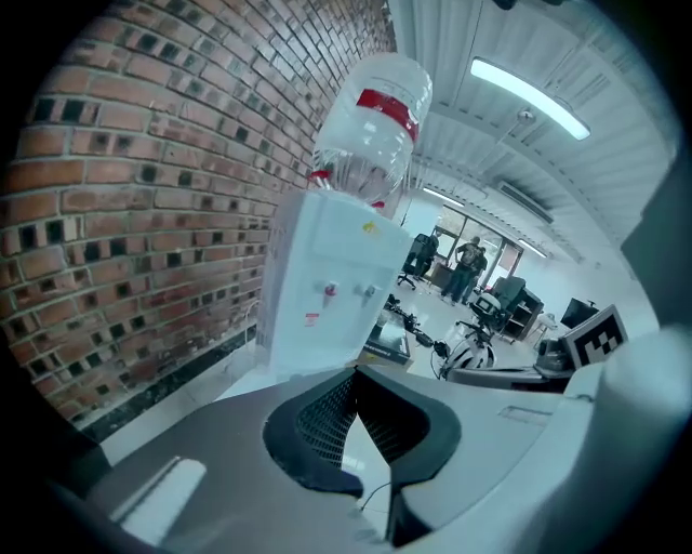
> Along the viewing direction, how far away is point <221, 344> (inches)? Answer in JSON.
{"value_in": 25.2}
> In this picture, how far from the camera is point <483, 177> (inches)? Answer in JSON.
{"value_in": 96.7}
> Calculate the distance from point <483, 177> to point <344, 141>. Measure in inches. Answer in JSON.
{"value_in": 155.2}
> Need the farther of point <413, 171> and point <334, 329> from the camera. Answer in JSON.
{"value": "point <413, 171>"}
